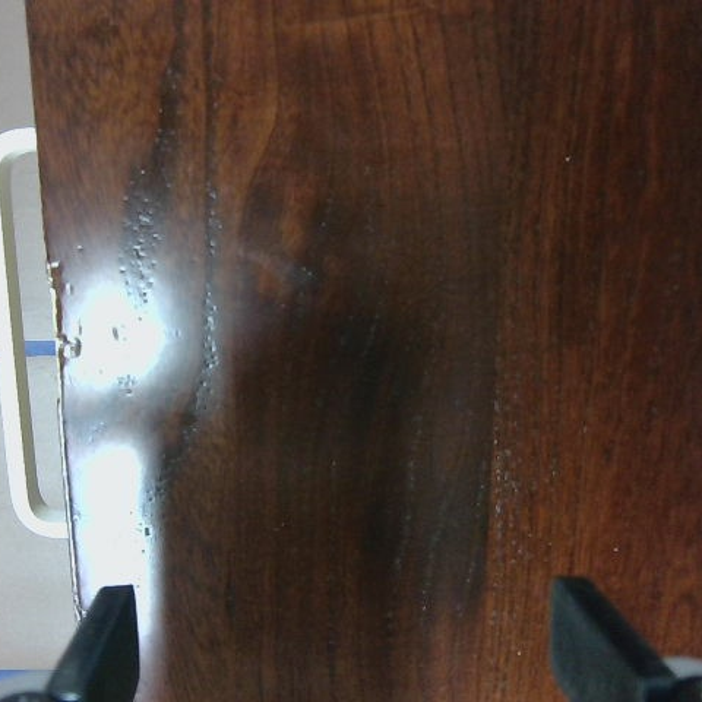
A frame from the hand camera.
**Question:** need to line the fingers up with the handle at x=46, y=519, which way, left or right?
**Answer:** Aligning the TCP with the handle requires a shift to the left.

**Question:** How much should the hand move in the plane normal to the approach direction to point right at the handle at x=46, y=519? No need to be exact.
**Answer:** The sideways and vertical offset from the gripper's axis to the handle at x=46, y=519 is 12 centimetres to the left and 3 centimetres down.

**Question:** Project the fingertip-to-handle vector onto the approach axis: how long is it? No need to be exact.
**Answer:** The fingertips would come level with the handle after a forward move of 13 centimetres.

